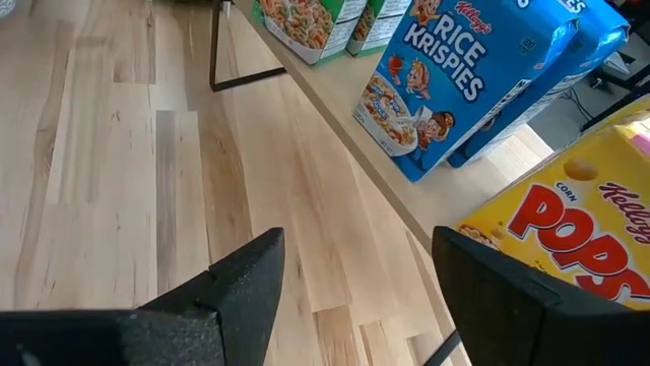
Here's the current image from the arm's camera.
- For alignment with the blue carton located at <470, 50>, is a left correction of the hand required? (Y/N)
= N
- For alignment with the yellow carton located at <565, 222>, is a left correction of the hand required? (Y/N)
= N
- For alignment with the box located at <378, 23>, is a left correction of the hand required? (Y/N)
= N
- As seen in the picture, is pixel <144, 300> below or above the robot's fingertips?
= below
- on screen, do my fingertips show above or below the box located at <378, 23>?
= below
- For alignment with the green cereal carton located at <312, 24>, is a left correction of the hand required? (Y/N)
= Y
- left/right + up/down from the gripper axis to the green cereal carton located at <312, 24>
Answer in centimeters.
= left: 2.5 and up: 8.0
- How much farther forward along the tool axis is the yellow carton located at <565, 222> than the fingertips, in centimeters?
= 4.0
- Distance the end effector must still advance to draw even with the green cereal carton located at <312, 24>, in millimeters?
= 174
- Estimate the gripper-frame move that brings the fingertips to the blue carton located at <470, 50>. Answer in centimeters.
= right: 6.2, up: 6.1 and forward: 9.0
